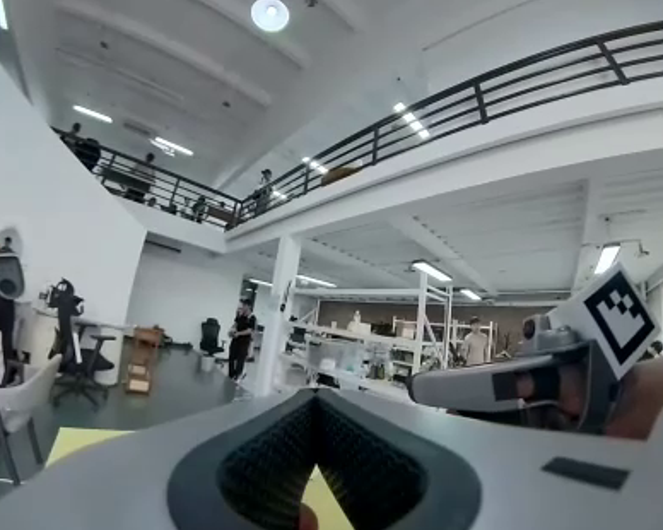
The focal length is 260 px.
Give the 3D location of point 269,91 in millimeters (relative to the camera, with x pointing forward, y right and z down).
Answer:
(5468, -1464, -4256)

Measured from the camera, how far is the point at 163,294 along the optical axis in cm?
534.5

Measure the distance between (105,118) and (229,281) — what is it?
6290mm

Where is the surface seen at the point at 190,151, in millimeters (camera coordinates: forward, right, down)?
(7377, -4616, -3787)

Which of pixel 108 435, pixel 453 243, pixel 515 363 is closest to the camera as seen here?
pixel 515 363

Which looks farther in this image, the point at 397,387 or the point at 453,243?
the point at 453,243

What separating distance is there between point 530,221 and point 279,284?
333.7 cm

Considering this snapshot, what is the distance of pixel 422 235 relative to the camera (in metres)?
3.355

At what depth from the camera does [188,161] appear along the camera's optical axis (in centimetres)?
778.5

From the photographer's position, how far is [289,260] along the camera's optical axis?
3.636 m

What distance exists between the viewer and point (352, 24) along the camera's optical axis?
3639mm

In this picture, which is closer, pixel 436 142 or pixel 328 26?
pixel 436 142

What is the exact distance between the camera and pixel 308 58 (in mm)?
4605

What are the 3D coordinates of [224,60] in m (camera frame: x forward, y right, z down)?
(4.537, -2.300, -4.575)

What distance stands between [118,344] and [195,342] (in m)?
3.676

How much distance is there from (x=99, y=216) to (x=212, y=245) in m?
2.665

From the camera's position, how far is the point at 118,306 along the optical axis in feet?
9.091

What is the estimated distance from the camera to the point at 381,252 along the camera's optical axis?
480.8 cm

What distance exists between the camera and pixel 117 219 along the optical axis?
2.802 meters

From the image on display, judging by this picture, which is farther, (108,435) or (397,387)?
(397,387)

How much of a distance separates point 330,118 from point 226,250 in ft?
12.165

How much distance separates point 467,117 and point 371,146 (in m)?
1.521

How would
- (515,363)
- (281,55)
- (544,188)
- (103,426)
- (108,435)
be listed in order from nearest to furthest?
(515,363)
(108,435)
(103,426)
(544,188)
(281,55)
